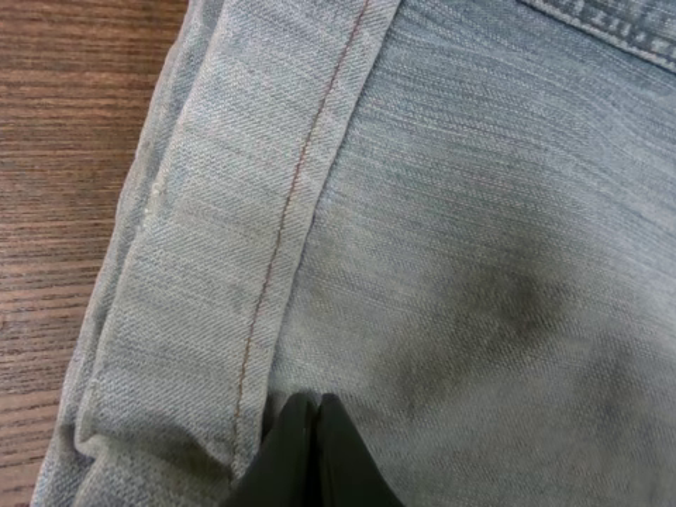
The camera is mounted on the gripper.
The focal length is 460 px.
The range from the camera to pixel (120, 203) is 9.7 centimetres.
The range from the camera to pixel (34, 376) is 9.0 centimetres.
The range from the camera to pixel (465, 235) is 11.6 centimetres.
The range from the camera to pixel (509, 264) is 11.8 centimetres.
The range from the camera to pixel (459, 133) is 11.7 centimetres.
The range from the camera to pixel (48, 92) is 9.7 centimetres.
